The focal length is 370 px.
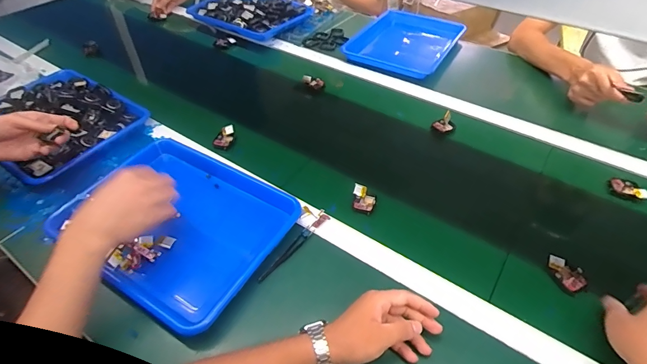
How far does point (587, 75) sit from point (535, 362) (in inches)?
22.94

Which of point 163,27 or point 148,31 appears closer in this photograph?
point 163,27

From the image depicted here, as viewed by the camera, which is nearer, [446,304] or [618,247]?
[446,304]

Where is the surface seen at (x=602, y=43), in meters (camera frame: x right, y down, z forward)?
(0.703, -0.349, 0.925)

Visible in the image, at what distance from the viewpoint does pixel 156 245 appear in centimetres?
54.1

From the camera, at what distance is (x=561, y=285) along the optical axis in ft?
1.67

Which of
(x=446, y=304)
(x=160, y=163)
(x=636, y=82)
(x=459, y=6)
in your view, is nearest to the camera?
(x=446, y=304)

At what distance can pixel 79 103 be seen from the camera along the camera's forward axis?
0.76 m

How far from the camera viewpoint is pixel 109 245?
0.46 meters

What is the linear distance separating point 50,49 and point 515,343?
1.33 m

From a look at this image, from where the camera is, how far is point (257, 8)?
3.472 ft

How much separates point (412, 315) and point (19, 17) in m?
1.56

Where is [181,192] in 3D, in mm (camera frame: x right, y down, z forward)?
(-250, 19, 645)

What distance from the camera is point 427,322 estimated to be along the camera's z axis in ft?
1.46

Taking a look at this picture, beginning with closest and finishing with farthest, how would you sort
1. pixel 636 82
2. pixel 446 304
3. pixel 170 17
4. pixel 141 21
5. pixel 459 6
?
pixel 446 304, pixel 636 82, pixel 170 17, pixel 141 21, pixel 459 6

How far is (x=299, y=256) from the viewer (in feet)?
1.85

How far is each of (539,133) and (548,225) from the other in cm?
44.3

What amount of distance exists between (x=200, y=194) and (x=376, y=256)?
12.58 inches

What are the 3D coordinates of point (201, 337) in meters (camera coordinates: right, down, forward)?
(-0.152, 0.193, 0.457)

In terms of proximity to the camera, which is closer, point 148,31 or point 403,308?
point 403,308

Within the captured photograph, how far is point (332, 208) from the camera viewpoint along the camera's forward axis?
61.1cm

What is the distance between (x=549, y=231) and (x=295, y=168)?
82.7 centimetres

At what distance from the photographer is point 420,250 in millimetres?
615
